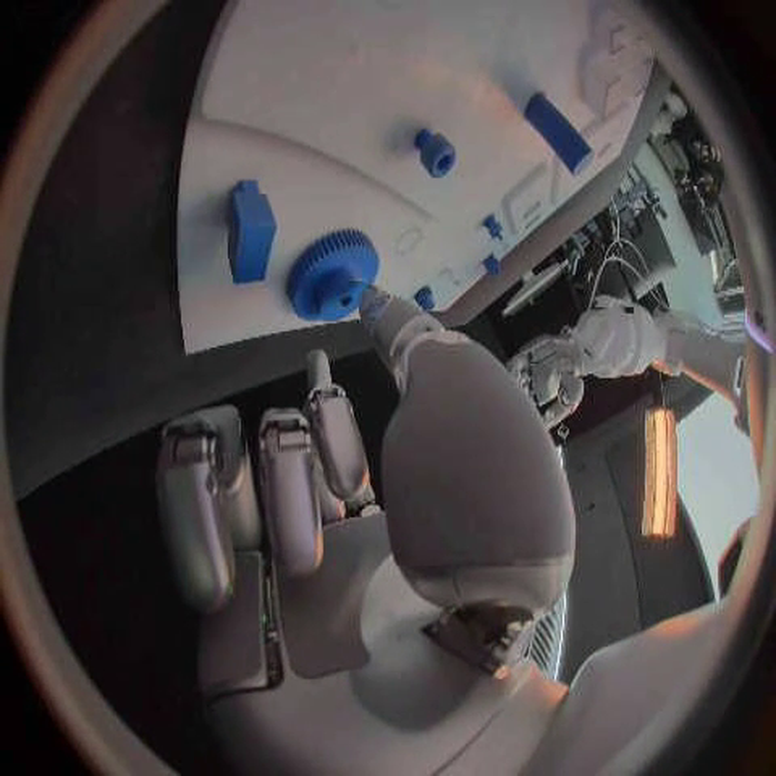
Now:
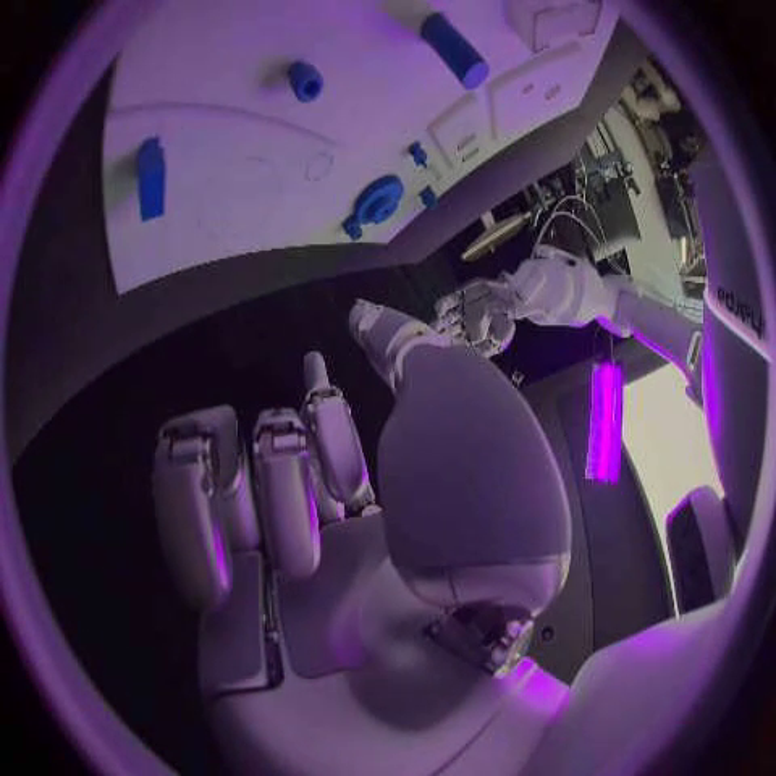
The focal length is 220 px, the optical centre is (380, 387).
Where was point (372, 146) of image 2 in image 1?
[457, 220]
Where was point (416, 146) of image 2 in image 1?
[490, 219]
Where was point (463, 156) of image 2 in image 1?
[527, 222]
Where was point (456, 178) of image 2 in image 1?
[516, 242]
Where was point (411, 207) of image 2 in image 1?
[474, 275]
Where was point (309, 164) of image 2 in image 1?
[401, 237]
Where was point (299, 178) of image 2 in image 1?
[389, 252]
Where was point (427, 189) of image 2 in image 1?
[491, 257]
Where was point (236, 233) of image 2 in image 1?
hidden
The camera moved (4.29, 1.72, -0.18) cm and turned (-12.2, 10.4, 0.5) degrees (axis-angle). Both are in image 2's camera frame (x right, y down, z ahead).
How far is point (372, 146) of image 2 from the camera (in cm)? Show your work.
Match in image 1: (457, 220)
Lens distortion: too large to triangulate
Depth by eye ≈ 14.1 cm
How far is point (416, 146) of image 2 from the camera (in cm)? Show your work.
Match in image 1: (490, 219)
Lens distortion: too large to triangulate
Depth by eye ≈ 16.1 cm
